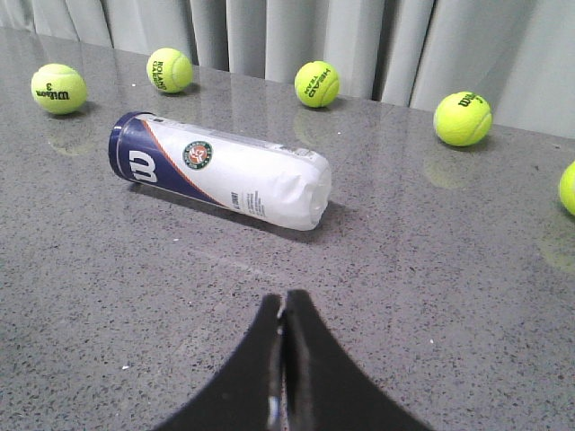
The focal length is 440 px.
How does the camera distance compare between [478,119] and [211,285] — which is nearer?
[211,285]

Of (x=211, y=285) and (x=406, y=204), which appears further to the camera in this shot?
(x=406, y=204)

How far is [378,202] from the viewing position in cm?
46.5

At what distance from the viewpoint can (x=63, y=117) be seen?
2.063ft

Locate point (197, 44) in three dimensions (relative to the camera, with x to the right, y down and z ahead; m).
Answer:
(-0.161, -0.296, 0.819)

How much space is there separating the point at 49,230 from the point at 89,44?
2.164 ft

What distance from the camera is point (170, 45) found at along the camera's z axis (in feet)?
2.761

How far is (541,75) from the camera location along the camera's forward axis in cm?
60.1

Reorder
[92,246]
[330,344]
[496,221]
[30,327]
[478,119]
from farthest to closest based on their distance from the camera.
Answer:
[478,119]
[496,221]
[92,246]
[30,327]
[330,344]

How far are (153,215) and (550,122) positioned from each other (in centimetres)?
54.3

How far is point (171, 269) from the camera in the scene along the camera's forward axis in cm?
37.3

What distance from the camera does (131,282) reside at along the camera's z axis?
1.183ft

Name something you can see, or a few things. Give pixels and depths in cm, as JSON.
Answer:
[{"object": "tennis can", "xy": [220, 170], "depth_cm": 40.1}]

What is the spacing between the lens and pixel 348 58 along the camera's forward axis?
68.8 cm

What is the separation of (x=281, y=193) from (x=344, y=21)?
399mm

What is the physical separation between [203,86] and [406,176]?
397 mm

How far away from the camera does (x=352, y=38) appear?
26.33 inches

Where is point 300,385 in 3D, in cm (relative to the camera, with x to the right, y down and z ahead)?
(0.3, 3.0, 7.5)
